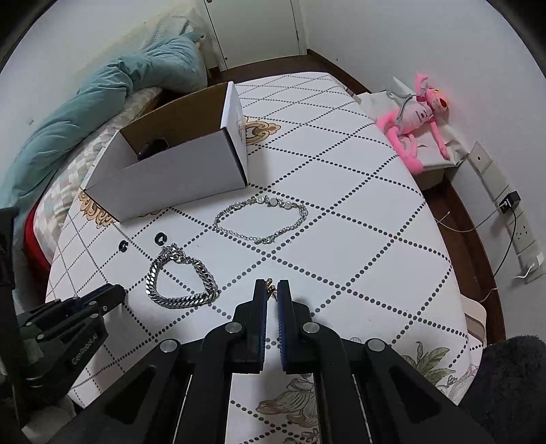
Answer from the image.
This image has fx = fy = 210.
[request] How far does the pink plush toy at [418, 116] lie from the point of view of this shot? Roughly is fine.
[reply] 49 cm
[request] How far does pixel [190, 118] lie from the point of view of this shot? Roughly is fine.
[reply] 23 cm
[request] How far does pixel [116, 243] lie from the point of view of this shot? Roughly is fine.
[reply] 21 cm
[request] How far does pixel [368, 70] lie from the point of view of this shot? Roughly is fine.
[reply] 82 cm
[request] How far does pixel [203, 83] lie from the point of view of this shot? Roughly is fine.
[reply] 111 cm
